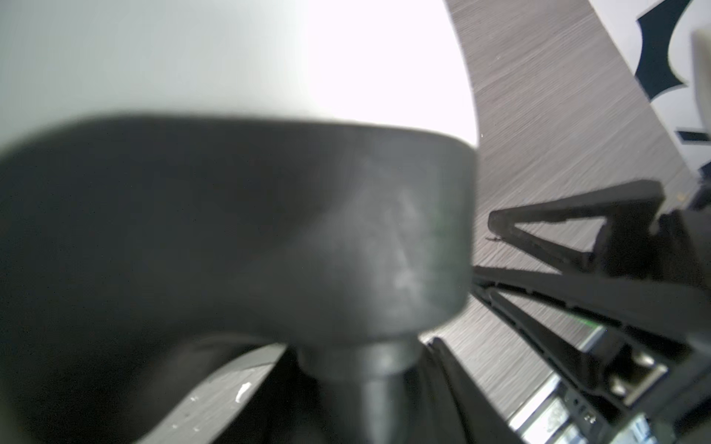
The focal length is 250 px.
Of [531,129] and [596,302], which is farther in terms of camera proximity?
[531,129]

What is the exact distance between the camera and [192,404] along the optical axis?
7.98 inches

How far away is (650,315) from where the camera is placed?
0.282ft

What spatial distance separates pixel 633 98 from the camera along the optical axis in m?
0.339

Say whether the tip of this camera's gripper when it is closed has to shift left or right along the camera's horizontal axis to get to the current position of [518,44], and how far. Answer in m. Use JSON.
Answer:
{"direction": "right", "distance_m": 0.198}

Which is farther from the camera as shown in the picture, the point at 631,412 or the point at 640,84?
the point at 640,84

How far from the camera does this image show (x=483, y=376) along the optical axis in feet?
0.821

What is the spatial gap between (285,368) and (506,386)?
0.925 ft

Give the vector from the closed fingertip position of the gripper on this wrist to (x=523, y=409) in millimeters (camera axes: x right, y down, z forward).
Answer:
(164, 137, 159)

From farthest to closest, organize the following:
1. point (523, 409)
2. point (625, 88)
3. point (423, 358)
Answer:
point (625, 88) → point (523, 409) → point (423, 358)

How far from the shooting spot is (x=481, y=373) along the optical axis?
9.85 inches

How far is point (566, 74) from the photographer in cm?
32.3

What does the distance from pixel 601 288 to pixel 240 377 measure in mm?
251

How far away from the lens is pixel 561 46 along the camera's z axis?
12.91 inches

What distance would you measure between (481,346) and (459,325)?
3.1 cm

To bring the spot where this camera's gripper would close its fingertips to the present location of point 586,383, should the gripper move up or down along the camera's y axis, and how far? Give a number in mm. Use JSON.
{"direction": "down", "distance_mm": 22}

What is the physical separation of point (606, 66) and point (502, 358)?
0.386 metres

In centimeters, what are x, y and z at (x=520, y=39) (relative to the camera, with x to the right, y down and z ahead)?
(20.2, -20.8, 31.8)

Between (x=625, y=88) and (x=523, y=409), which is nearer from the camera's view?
(x=523, y=409)

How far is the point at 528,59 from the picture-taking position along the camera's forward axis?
31.5 centimetres

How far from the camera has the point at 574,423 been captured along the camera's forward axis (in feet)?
0.852

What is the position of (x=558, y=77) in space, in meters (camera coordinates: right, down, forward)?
(0.252, -0.163, 0.320)

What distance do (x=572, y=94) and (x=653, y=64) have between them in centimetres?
17.5

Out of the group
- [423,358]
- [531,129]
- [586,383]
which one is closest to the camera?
[423,358]

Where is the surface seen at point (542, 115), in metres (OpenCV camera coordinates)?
(0.222, -0.113, 0.307)

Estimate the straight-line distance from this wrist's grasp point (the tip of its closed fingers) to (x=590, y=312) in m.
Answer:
0.098
